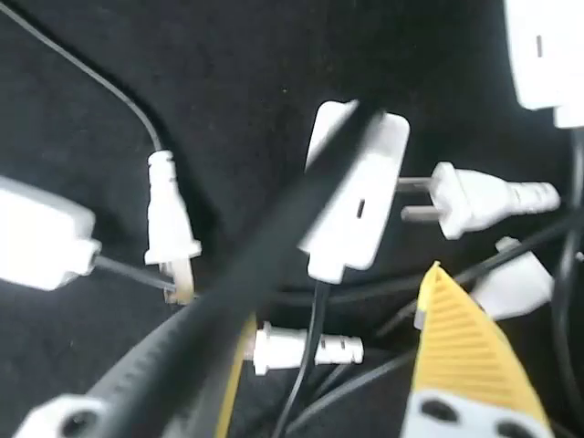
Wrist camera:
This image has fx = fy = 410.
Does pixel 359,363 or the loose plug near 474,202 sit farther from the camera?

pixel 359,363

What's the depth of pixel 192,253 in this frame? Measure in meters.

0.144

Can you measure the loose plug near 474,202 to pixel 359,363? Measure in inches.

2.9

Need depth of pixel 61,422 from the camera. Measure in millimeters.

71

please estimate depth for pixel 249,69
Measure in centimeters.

15.0

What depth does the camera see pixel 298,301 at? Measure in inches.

6.3

